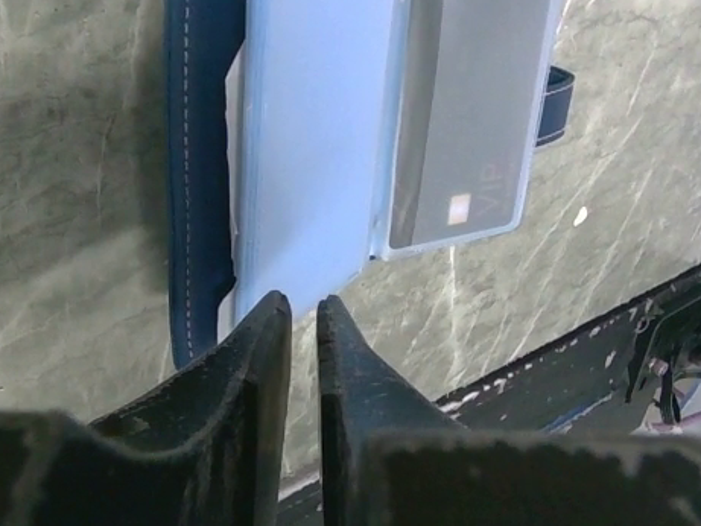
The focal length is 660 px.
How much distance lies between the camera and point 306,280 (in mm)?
184

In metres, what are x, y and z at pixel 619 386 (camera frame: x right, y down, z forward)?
(0.173, 0.079, 0.432)

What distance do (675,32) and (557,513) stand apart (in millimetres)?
321

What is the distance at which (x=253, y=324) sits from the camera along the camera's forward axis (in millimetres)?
119

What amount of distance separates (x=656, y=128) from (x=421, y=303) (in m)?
0.159

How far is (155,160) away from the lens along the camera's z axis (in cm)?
16.3

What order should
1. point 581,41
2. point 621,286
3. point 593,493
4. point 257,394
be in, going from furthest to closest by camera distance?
point 621,286 → point 581,41 → point 257,394 → point 593,493

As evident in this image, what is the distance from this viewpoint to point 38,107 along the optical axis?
140mm

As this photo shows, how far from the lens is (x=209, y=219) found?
0.148 meters

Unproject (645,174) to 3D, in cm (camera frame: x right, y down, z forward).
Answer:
(15.0, -4.6, 33.6)

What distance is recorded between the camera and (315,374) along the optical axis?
0.788ft

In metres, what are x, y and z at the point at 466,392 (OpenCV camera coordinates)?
(0.054, 0.061, 0.316)

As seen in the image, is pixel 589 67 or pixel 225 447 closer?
pixel 225 447

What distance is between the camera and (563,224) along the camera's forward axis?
306 mm

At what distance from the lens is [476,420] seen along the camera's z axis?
33.4 centimetres

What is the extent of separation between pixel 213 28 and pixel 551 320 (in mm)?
260

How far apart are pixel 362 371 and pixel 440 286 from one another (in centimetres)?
17.1

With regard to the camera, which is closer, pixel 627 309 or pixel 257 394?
pixel 257 394

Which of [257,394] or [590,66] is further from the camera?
[590,66]

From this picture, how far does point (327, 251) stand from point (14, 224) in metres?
0.081

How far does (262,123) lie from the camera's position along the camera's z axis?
0.141 metres

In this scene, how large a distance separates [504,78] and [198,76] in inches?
4.48

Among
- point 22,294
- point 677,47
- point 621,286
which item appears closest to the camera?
point 22,294
